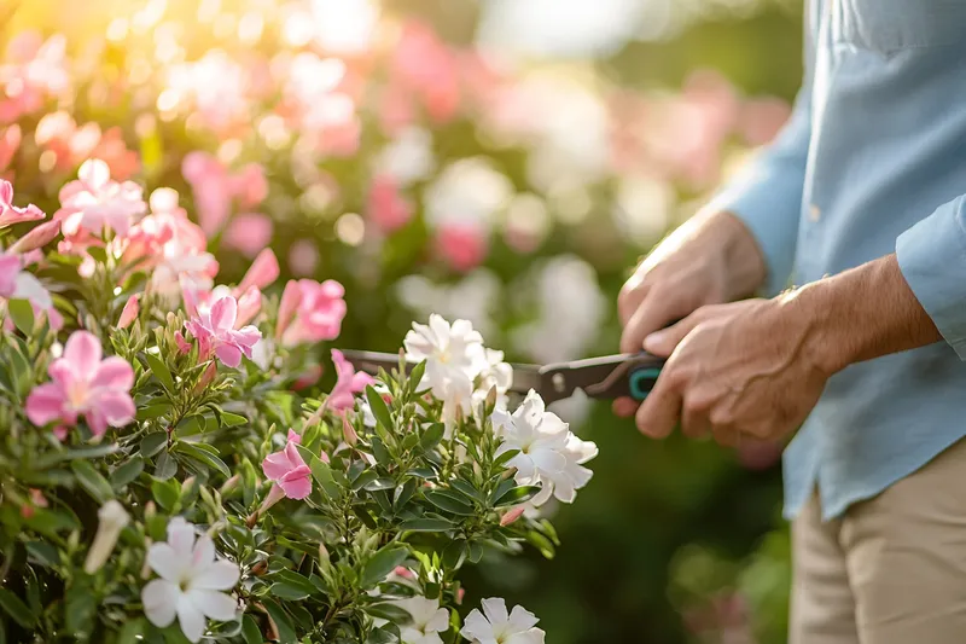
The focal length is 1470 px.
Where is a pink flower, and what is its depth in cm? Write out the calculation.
Position in the image: (85, 388)
Edges: (27, 402), (133, 376)
Size in the image = √((133 - 27)² + (402 - 376)²) = 109 px
Physical size ≈ 5.6 cm
Depth = focal length · physical size / size in the image = 1470 · 5.6 / 109 = 75.5 cm
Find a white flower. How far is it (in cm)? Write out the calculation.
Position in the image: (188, 581)
Edges: (179, 517), (197, 640)
Size in the image = √((197 - 179)² + (640 - 517)²) = 124 px
Physical size ≈ 6.4 cm
Depth = focal length · physical size / size in the image = 1470 · 6.4 / 124 = 75.9 cm
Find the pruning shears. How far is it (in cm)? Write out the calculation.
Position in the image: (556, 373)
Edges: (345, 357), (655, 381)
Size in the image = √((655 - 345)² + (381 - 357)²) = 311 px
Physical size ≈ 22.7 cm
Depth = focal length · physical size / size in the image = 1470 · 22.7 / 311 = 107.3 cm
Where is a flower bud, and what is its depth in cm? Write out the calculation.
Position in the image: (105, 535)
Edges: (89, 574), (118, 503)
Size in the image = √((118 - 89)² + (574 - 503)²) = 77 px
Physical size ≈ 3.9 cm
Depth = focal length · physical size / size in the image = 1470 · 3.9 / 77 = 74.5 cm
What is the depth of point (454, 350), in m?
0.946
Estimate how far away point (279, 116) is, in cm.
146.1
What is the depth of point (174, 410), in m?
0.848
